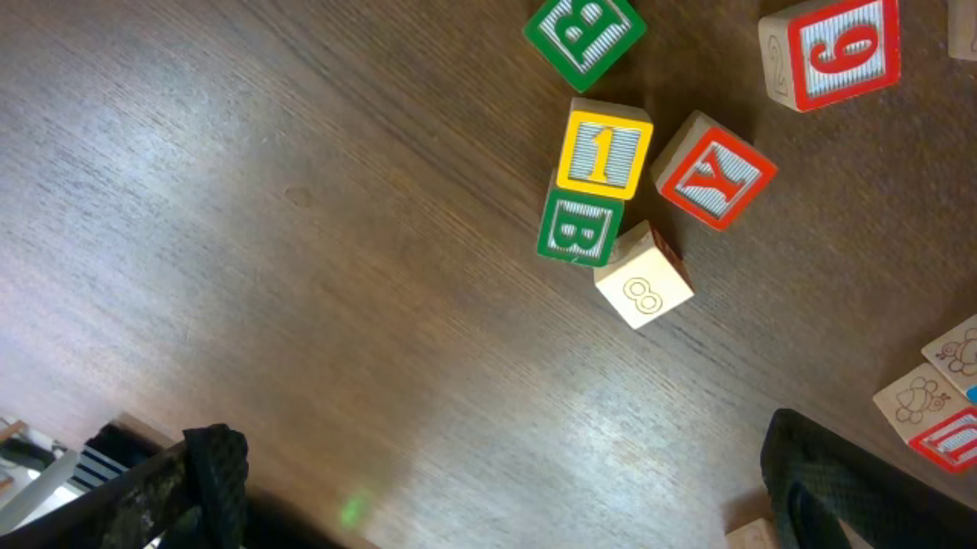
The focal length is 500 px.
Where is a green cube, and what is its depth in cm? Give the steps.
Position in the image: (582, 215)
Endpoints: (542, 220), (615, 235)
Size in the image = √((615 - 542)² + (235 - 220)²) = 75 px
True size ≈ 3.0 cm
Distance = focal length × true size / size in the image = 500 × 3.0 / 75 = 20.0 cm
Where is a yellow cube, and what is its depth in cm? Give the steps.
Position in the image: (608, 128)
Endpoints: (596, 193), (614, 104)
Size in the image = √((614 - 596)² + (193 - 104)²) = 91 px
True size ≈ 3.4 cm
Distance = focal length × true size / size in the image = 500 × 3.4 / 91 = 18.7 cm
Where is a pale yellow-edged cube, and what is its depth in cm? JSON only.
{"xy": [643, 282], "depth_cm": 20.7}
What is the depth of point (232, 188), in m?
0.254
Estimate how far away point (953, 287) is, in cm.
21.5
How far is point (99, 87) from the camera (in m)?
0.240
